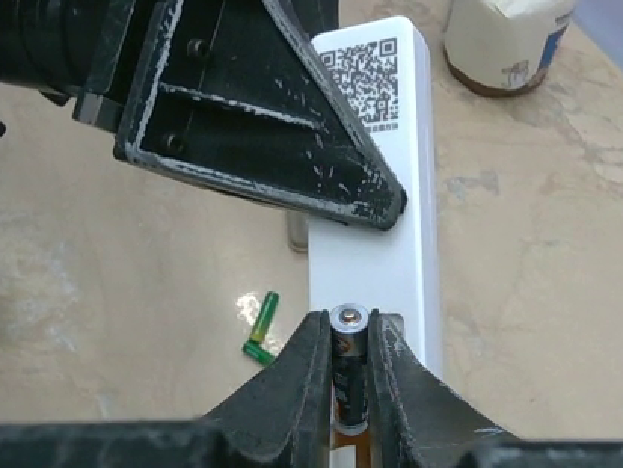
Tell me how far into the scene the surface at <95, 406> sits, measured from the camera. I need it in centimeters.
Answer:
approximately 43.0 cm
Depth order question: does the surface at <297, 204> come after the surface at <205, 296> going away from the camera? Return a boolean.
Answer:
false
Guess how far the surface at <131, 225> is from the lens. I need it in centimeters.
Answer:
approximately 51.3 cm
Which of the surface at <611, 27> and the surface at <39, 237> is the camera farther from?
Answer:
the surface at <611, 27>
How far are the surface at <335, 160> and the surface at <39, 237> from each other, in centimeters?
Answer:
approximately 40.6 cm
